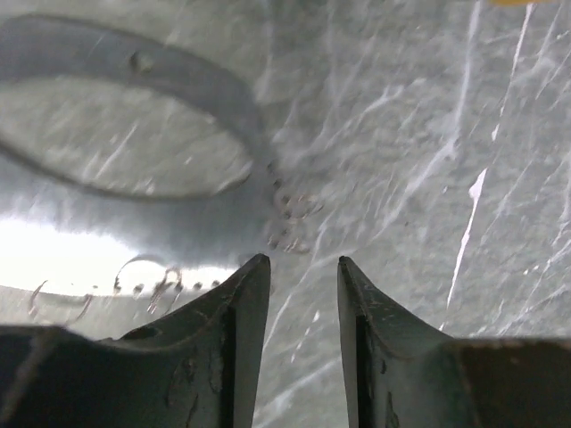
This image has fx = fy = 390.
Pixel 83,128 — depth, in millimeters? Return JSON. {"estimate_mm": 178}
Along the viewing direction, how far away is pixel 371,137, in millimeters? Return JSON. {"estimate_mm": 218}
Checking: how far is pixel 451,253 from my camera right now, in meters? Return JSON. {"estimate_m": 0.256}
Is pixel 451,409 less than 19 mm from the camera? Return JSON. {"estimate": false}
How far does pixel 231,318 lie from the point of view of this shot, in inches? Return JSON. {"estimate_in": 3.5}
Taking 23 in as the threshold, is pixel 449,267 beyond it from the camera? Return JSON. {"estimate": false}
